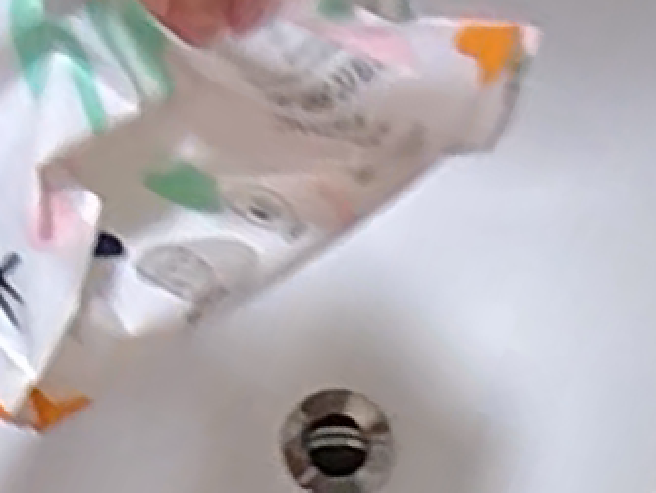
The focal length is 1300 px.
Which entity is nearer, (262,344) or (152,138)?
(152,138)

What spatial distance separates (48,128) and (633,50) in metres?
0.429

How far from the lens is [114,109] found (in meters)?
0.280

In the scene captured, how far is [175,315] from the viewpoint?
29.9 cm

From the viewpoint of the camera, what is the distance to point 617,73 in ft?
2.133

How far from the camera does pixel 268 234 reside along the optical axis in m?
0.332

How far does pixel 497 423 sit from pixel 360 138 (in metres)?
0.409

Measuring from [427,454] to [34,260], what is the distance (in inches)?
18.32

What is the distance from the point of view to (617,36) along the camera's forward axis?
0.641 meters

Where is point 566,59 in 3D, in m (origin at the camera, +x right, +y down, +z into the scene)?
(0.116, -0.091, 0.653)

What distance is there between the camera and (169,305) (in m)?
0.300

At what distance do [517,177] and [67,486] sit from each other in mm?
285

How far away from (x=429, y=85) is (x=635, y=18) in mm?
328

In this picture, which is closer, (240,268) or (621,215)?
(240,268)

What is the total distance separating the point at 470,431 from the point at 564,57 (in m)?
0.201

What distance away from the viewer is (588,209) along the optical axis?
67.9 centimetres

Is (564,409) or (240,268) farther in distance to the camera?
(564,409)

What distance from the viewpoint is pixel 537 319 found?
69.9 cm

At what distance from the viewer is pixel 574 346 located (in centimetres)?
69.3

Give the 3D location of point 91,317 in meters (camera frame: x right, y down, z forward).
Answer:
(-0.052, 0.015, 0.281)

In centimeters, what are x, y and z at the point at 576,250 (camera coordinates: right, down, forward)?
(12.7, 0.2, 68.6)
